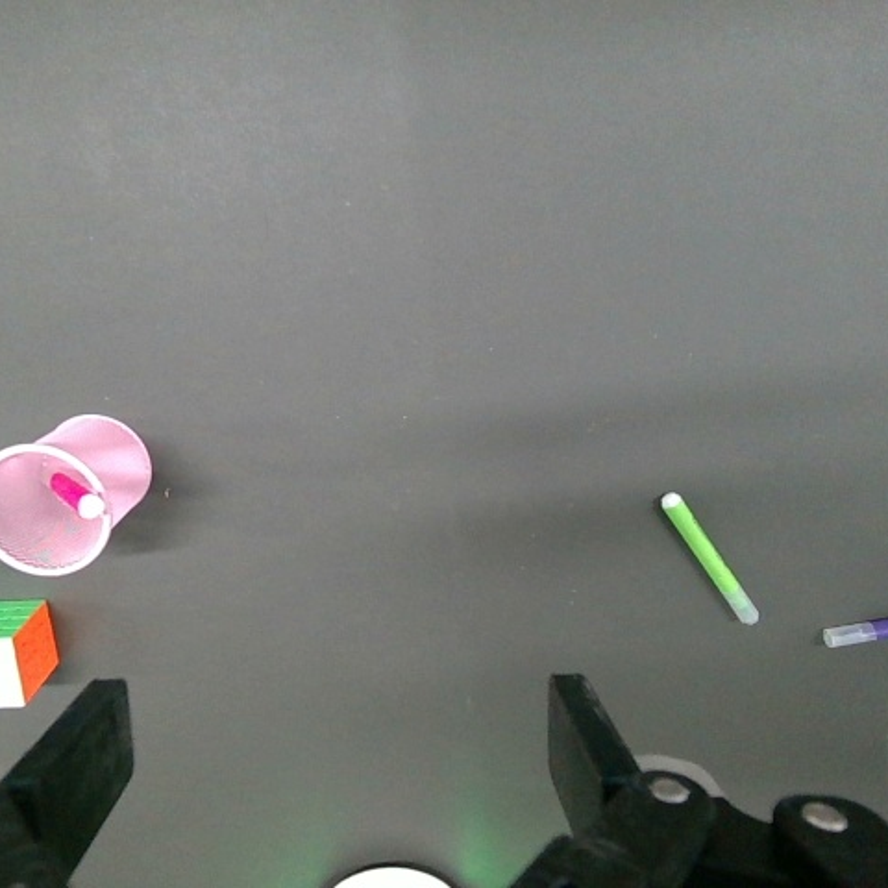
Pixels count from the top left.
what move, relative to the hand itself, reaches the pink marker at column 74, row 494
[A] right: 194 mm / up: 8 mm / forward: 304 mm [B] left: 194 mm / up: 8 mm / forward: 304 mm
=> [B] left: 194 mm / up: 8 mm / forward: 304 mm
